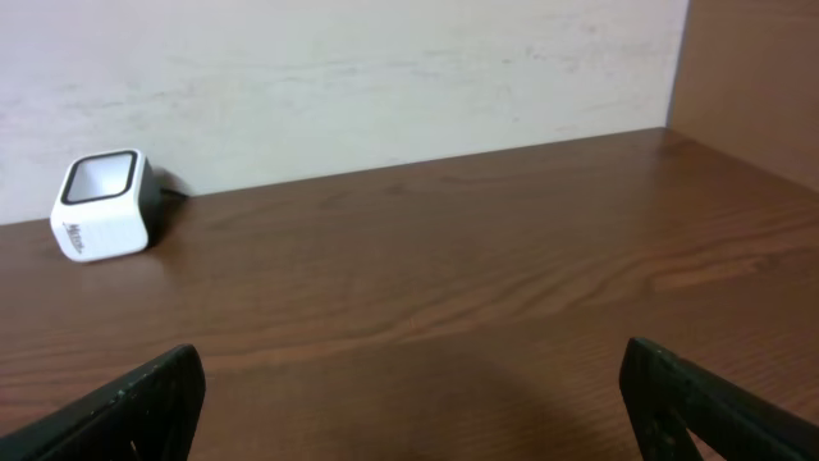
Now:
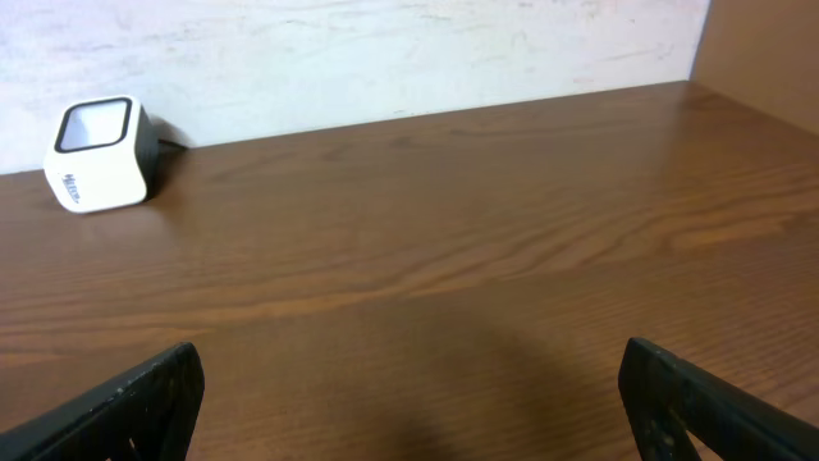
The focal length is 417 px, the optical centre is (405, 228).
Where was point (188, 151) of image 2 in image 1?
[189, 200]
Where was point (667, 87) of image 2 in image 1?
[645, 134]
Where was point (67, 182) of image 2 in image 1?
[71, 232]
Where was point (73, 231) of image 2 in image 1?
[75, 279]
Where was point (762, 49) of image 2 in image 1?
[728, 100]
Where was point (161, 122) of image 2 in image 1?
[164, 172]
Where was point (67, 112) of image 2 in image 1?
[74, 165]
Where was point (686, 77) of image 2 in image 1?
[662, 124]
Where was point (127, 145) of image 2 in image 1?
[131, 196]
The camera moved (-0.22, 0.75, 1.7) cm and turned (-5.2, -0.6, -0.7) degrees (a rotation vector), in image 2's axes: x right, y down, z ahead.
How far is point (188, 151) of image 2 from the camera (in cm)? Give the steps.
Same point in image 1: (189, 200)
Lens distortion: small
Without the rotation = (189, 200) rotated by (5.2, 0.6, 0.7) degrees = (193, 159)
Parallax in y = 159 - 151 = 8 px, too small to triangulate
Depth by eye ≈ 56.4 cm
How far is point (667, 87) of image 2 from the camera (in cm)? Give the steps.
Same point in image 1: (645, 134)
Lens distortion: small
Without the rotation = (645, 134) rotated by (5.2, 0.6, 0.7) degrees = (658, 96)
Parallax in x = 658 - 667 = -9 px, too small to triangulate
Depth by eye ≈ 61.3 cm
